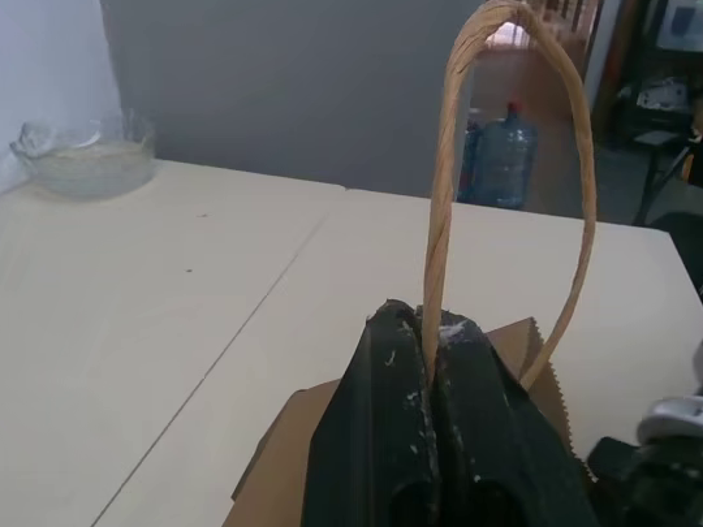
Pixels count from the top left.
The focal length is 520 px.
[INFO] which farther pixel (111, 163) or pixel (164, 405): pixel (111, 163)
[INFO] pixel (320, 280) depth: 0.480 metres
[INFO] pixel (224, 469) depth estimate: 0.310 metres
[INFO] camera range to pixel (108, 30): 0.719 metres
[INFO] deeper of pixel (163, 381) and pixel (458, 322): pixel (163, 381)
